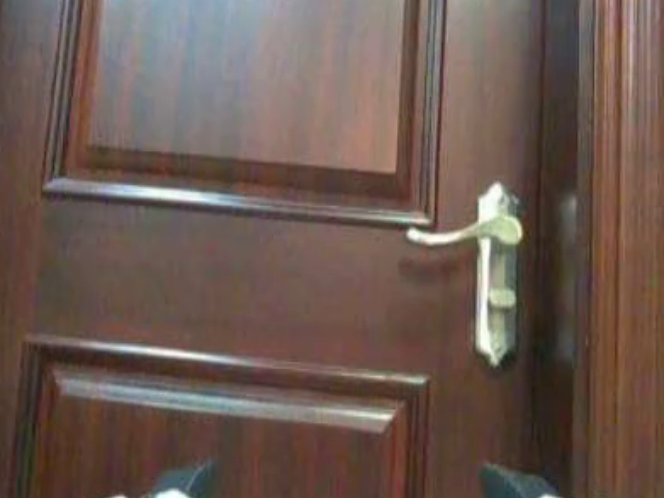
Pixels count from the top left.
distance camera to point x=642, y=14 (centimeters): 53.7
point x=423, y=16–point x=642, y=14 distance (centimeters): 22.7
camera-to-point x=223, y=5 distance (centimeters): 66.6
